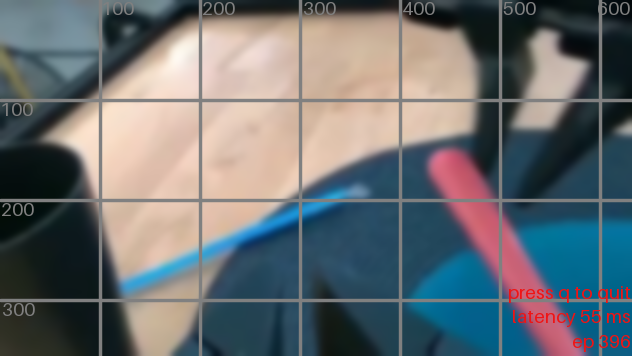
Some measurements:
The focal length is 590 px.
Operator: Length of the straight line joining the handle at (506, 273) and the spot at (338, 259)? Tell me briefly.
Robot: Approximately 12.8 cm.
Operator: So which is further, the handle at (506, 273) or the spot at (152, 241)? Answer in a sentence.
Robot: That would be the spot at (152, 241).
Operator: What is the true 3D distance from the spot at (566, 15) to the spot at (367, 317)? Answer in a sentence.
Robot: I get 21.8 cm.
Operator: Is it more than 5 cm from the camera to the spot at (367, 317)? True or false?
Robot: True.
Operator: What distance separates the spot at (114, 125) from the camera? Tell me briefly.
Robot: Depth: 52.3 cm.
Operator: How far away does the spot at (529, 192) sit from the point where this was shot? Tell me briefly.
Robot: Around 25.8 cm.
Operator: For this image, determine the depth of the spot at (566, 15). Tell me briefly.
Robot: Somewhere near 25.8 cm.
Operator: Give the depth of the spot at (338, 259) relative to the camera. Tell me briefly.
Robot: Maybe 34.3 cm.
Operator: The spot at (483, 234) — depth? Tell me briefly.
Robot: Depth: 23.7 cm.
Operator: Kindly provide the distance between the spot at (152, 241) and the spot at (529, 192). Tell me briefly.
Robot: Around 23.5 cm.
